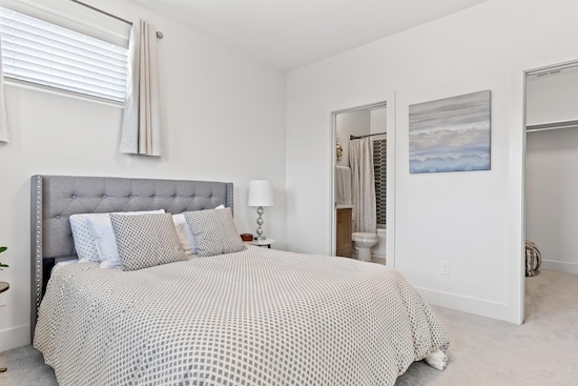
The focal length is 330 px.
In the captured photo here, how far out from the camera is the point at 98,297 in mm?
1527

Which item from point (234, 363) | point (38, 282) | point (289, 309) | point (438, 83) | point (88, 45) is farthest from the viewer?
point (438, 83)

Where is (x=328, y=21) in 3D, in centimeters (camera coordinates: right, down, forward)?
(38, -163, 314)

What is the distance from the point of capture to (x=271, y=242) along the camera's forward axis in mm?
3666

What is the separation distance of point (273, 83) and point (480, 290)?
129 inches

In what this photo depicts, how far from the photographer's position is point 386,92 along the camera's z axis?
136 inches

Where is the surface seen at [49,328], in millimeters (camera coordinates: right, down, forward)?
(-1408, 800, 1905)

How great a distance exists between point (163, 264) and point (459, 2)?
3206 millimetres

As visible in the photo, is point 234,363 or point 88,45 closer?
point 234,363

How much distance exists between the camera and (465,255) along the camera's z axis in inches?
116

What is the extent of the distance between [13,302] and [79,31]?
2.04 m

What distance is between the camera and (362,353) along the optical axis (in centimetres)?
141

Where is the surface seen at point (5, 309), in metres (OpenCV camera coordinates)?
(-1.92, 0.79, 2.20)

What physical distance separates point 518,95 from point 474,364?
2.11 m

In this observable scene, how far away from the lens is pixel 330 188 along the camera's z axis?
12.9 feet

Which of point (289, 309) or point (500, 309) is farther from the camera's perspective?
point (500, 309)

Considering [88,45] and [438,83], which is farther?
[438,83]

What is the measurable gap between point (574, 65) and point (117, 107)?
11.9ft

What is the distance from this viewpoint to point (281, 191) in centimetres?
430

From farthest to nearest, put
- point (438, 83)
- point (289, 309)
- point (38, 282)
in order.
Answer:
point (438, 83) → point (38, 282) → point (289, 309)

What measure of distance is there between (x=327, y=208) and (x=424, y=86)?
168 cm

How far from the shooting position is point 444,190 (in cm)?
307

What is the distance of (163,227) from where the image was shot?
7.51 feet
